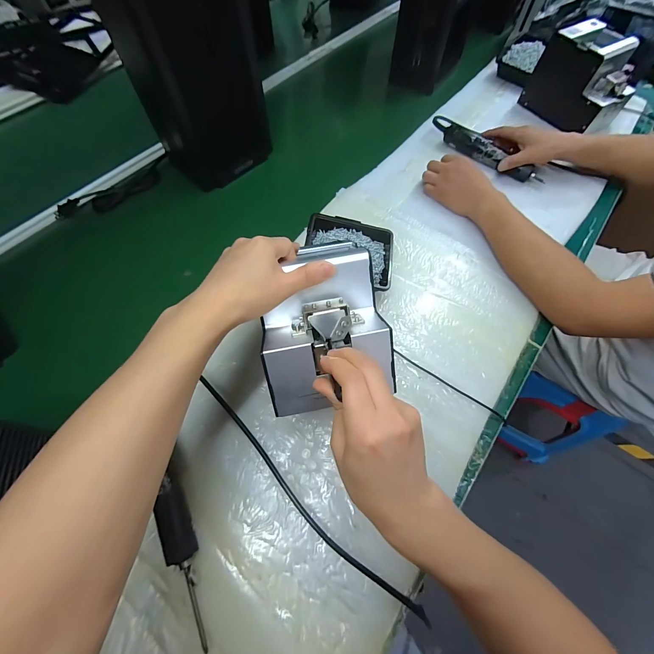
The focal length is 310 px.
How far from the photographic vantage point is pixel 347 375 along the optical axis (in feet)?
0.74

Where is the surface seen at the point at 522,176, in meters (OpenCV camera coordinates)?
(0.399, -0.308, 0.632)

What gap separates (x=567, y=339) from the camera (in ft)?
2.23

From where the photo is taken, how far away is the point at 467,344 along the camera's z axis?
18.64 inches

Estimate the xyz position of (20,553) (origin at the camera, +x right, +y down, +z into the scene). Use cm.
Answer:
(-15.4, 11.4, 15.6)

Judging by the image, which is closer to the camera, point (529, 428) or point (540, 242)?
point (540, 242)

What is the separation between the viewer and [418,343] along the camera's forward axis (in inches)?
18.79

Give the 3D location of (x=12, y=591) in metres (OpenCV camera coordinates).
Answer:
(-0.152, 0.128, 0.150)

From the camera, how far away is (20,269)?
562mm

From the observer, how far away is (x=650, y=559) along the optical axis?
1053mm

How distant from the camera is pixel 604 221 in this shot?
1.978 feet

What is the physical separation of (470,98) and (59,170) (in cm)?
112.7

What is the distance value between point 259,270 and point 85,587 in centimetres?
23.6

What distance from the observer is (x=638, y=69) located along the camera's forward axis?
752 millimetres

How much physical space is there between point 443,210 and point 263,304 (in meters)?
0.47

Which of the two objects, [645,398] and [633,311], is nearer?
[633,311]

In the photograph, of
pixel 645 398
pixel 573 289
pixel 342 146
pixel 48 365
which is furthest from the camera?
pixel 342 146

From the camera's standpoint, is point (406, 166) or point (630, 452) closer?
point (406, 166)

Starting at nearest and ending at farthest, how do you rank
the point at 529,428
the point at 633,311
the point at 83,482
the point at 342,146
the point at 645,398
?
the point at 83,482 < the point at 633,311 < the point at 645,398 < the point at 529,428 < the point at 342,146

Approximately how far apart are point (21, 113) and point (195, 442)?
102.6 cm

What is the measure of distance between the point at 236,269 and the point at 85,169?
0.98 m

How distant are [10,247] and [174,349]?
0.60m

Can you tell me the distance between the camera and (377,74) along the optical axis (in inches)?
50.40
